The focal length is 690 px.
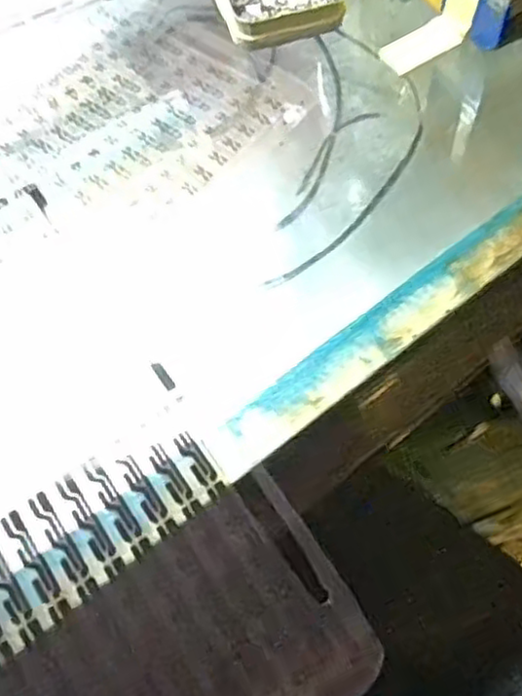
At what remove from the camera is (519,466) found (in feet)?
1.349

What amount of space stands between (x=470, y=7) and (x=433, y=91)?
201 millimetres

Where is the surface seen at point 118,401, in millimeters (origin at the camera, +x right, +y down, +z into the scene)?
(-53, 19, 266)

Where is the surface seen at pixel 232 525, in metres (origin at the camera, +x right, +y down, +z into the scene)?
(-0.009, 0.060, 0.246)

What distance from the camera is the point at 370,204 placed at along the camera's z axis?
48.3 cm

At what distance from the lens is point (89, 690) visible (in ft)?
0.767

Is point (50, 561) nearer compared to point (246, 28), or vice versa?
point (50, 561)

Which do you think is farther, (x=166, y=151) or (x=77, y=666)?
(x=166, y=151)

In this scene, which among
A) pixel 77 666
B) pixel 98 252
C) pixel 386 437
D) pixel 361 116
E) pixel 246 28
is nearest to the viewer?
pixel 77 666

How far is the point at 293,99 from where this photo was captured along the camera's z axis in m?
0.320

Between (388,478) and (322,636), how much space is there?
19.0 cm

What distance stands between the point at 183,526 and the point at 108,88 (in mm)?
212

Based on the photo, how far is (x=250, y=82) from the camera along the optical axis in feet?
1.077

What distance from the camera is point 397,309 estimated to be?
0.280 meters

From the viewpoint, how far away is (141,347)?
10.78 inches

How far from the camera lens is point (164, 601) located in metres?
0.240

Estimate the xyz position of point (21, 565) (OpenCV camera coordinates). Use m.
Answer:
(-0.079, 0.071, 0.245)

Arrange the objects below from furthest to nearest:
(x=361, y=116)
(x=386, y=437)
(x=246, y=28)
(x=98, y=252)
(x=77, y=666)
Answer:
(x=361, y=116) > (x=386, y=437) > (x=246, y=28) > (x=98, y=252) > (x=77, y=666)

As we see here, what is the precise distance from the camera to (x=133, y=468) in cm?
25.5

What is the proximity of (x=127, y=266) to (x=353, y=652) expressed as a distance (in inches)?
6.67

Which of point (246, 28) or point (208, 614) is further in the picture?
point (246, 28)

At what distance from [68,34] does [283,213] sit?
0.612 ft

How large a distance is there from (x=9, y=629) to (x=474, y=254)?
0.220 m
